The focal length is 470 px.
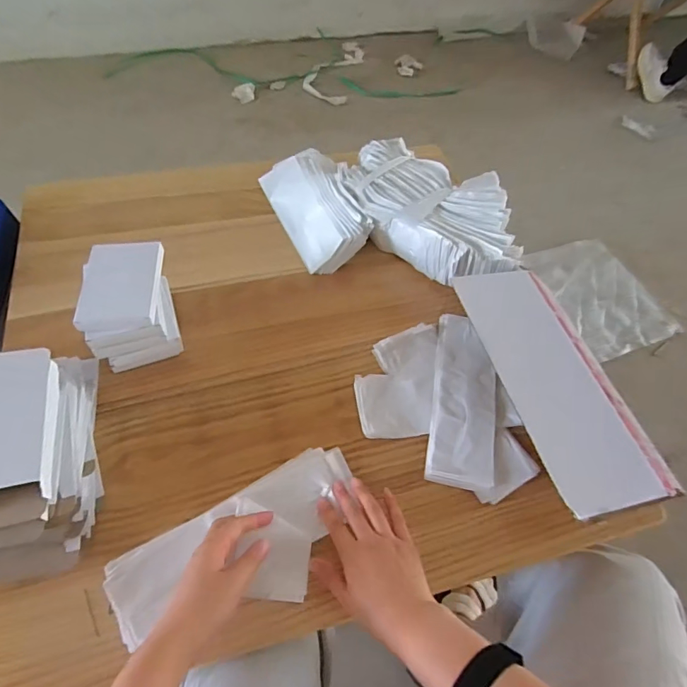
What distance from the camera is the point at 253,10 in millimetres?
2245

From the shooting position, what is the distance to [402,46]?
215.8 centimetres

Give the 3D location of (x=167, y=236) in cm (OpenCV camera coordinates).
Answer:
(-30.6, -18.6, 81.0)

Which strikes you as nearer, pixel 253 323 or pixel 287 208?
pixel 253 323

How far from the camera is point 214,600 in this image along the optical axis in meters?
0.411

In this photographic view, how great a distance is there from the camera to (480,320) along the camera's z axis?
23.39 inches

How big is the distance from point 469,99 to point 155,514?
2.207 meters

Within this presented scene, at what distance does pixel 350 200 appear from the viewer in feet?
2.460

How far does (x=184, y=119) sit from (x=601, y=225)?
2101mm

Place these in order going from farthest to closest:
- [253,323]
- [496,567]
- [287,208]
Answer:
[287,208] → [253,323] → [496,567]

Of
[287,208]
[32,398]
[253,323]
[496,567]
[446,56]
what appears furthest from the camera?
[446,56]

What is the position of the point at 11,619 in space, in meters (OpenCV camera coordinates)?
(-0.332, 0.276, 0.466)

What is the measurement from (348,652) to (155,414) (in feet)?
2.039

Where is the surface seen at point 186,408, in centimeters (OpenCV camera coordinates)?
(-20.7, 8.6, 61.3)

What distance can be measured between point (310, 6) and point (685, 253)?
1.989 metres

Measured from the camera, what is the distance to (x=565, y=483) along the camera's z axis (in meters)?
0.490

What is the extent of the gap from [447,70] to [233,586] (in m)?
2.304

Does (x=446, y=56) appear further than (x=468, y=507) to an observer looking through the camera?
Yes

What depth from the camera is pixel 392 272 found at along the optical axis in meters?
0.765

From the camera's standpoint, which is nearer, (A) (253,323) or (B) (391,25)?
(A) (253,323)

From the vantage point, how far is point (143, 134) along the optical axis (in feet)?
7.518

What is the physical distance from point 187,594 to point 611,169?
8.215ft

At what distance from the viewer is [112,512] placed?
53.7 centimetres
